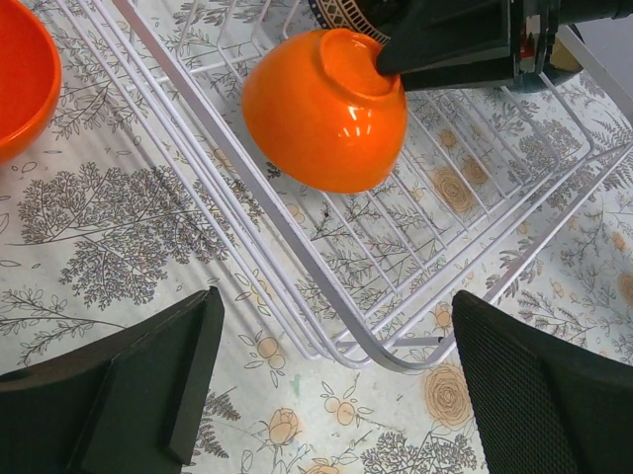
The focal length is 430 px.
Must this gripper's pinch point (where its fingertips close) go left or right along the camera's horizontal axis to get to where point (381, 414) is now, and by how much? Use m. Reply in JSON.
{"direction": "right", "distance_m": 0.034}

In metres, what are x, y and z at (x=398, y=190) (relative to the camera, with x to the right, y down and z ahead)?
(0.066, -0.038, 0.338)

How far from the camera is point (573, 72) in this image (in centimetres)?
39.6

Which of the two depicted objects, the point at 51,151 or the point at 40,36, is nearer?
the point at 40,36

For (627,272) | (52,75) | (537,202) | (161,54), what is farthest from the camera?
(627,272)

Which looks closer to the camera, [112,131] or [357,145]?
[357,145]

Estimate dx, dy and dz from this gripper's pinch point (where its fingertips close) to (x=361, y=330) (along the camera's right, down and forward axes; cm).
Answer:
(1.0, 1.4, 0.6)

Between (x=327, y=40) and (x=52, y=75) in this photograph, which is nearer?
(x=52, y=75)

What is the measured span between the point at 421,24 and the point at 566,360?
225 millimetres

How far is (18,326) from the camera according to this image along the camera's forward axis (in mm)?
211

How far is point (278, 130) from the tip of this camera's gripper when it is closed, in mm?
133

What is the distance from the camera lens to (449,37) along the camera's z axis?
237mm

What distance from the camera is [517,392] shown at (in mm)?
90

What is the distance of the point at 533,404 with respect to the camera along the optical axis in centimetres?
8.2

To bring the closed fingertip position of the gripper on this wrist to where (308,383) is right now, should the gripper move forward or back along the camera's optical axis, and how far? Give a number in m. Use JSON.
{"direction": "forward", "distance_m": 0.101}

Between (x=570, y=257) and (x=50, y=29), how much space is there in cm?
45.1

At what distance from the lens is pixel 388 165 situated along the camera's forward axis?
27.0cm

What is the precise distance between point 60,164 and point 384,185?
21.7 centimetres

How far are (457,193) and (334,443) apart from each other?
229 millimetres

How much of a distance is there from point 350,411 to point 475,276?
0.152m

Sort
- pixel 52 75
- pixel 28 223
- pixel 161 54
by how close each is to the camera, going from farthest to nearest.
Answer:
pixel 28 223, pixel 52 75, pixel 161 54

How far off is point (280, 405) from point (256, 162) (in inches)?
6.31

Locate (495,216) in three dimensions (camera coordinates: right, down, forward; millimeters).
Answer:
(159, -18, 370)

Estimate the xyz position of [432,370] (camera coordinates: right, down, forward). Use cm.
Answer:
(7.9, 9.1, 28.3)

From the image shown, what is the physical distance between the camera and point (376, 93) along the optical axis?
25.1 cm

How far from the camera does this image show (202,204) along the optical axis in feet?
0.885

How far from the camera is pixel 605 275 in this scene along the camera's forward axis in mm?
396
